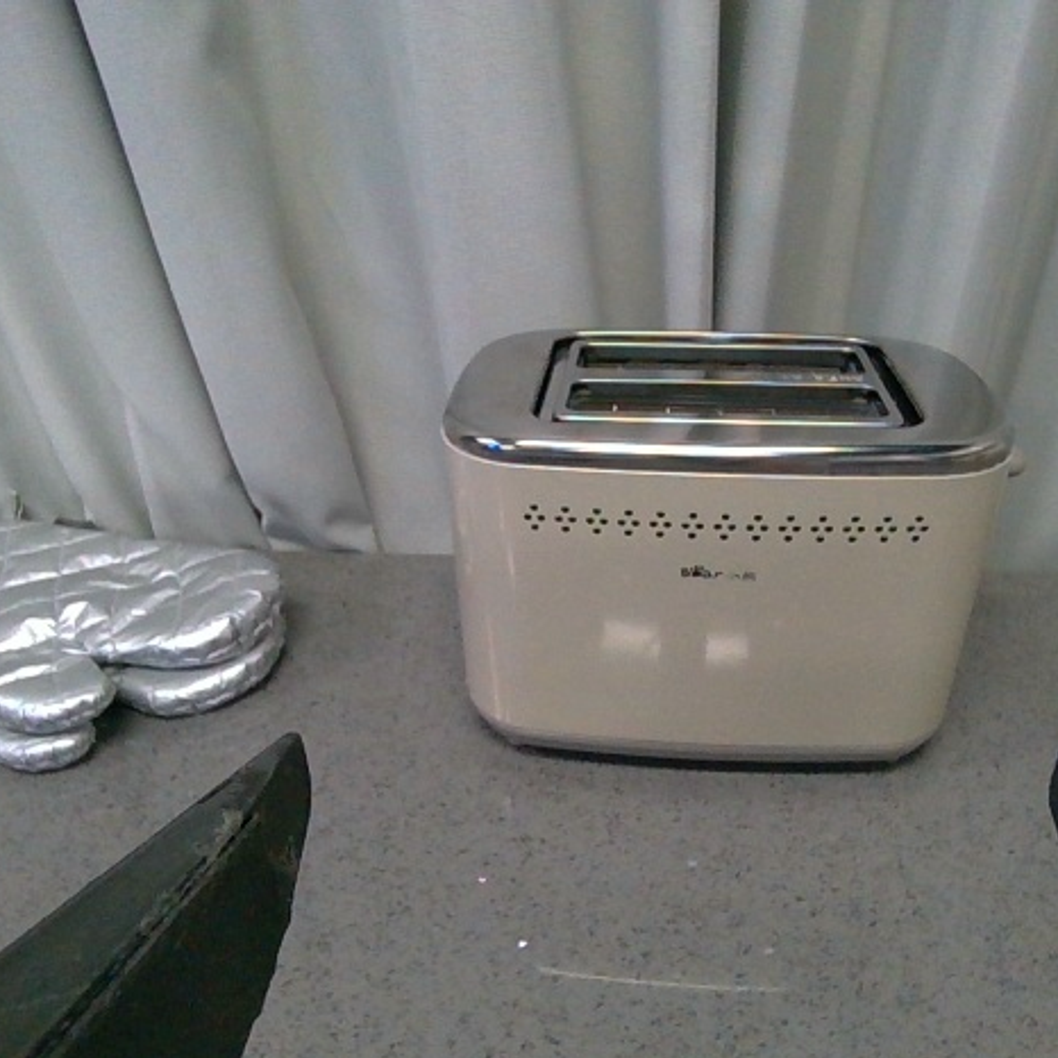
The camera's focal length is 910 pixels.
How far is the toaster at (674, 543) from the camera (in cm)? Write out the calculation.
True size ≈ 23.5 cm
Edge pixels: (455, 536), (984, 554)
Size in the image = √((984 - 455)² + (554 - 536)²) = 529 px
Depth = focal length × true size / size in the image = 910 × 23.5 / 529 = 40.4 cm
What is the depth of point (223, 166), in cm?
50.6
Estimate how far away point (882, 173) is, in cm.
56.2
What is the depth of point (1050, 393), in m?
0.614
